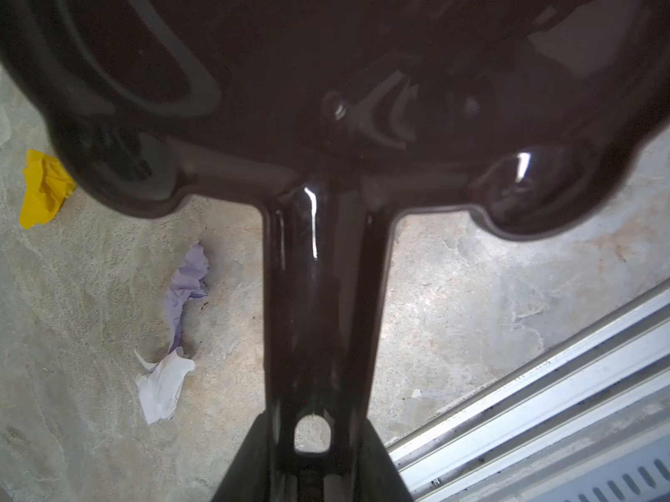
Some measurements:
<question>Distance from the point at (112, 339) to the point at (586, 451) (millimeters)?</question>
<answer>It's about 405 millimetres.</answer>
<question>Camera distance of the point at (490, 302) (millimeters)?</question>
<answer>218 millimetres or so.</answer>
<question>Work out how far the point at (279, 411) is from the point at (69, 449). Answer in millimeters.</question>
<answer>roughly 368 millimetres</answer>
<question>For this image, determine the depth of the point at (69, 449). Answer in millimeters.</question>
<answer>About 260 millimetres from the camera.</answer>
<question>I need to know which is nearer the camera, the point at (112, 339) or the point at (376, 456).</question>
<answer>The point at (376, 456) is nearer the lens.</answer>
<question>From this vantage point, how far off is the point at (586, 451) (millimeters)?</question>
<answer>The camera is 224 millimetres from the point at (586, 451).</answer>
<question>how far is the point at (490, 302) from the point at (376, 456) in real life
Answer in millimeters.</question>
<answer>About 184 millimetres apart.</answer>
